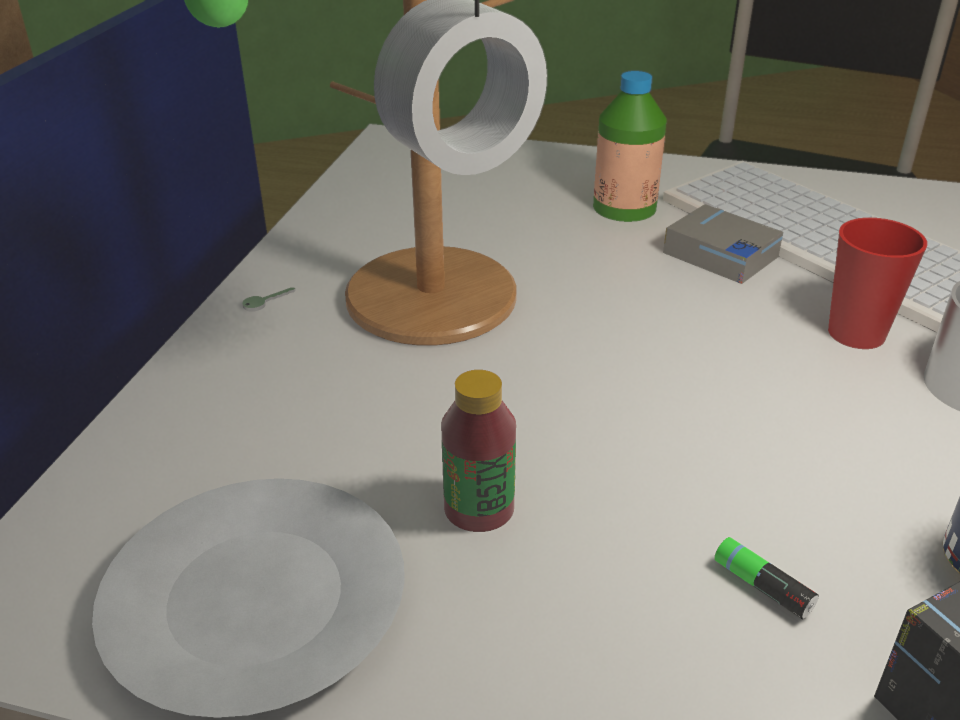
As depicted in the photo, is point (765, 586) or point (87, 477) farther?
point (87, 477)

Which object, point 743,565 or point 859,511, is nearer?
point 743,565

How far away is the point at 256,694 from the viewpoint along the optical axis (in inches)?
21.00

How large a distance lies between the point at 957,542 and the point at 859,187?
576mm

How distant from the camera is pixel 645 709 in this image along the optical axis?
53.9 cm

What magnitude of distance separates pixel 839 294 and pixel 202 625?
0.566 m

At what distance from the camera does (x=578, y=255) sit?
0.957 meters

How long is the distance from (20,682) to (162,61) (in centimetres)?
74.3

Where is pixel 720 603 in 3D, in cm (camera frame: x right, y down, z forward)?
(15.0, 15.2, 60.0)

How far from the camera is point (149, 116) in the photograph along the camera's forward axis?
106.8 centimetres

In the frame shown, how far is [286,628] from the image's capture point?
0.581 m

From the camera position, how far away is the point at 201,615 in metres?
0.589

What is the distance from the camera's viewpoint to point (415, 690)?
21.65 inches

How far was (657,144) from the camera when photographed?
974mm

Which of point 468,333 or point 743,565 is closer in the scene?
point 743,565

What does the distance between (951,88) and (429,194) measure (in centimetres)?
346.7

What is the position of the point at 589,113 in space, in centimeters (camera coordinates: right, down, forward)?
(40.2, -90.5, 352.3)
